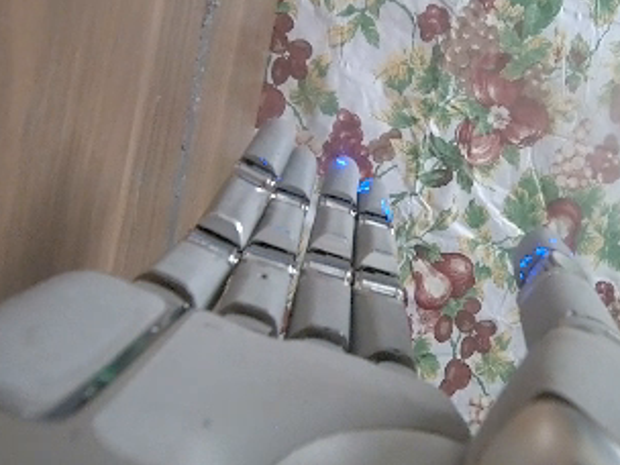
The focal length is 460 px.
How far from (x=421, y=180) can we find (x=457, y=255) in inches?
4.18

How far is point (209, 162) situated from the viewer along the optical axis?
404mm

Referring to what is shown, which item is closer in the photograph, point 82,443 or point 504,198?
point 82,443

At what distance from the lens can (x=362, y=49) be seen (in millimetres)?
571

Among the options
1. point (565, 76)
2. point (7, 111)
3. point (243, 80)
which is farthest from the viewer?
point (565, 76)

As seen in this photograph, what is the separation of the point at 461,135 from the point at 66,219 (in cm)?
48.7

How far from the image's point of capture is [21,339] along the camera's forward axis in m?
0.069

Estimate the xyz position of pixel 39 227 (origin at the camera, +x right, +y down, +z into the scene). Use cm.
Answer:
(-9.6, -0.2, 18.6)

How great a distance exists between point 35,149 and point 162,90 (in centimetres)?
11.1

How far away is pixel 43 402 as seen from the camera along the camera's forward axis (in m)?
0.062

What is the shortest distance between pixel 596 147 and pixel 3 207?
0.633m

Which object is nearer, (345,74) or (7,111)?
(7,111)

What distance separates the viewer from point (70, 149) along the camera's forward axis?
0.644ft

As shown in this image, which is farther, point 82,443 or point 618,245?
point 618,245

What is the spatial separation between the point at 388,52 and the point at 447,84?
0.279 ft

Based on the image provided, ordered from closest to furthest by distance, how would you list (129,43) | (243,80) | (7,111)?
(7,111) < (129,43) < (243,80)

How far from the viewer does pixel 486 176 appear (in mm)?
576

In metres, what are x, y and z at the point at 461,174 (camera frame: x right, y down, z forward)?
(0.203, -0.071, 0.577)

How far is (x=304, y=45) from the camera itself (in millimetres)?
574

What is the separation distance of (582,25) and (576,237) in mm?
260

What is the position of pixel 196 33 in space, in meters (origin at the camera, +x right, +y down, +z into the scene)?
(-0.070, -0.120, 0.313)

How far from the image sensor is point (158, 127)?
0.918 feet

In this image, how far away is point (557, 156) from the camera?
1.858ft
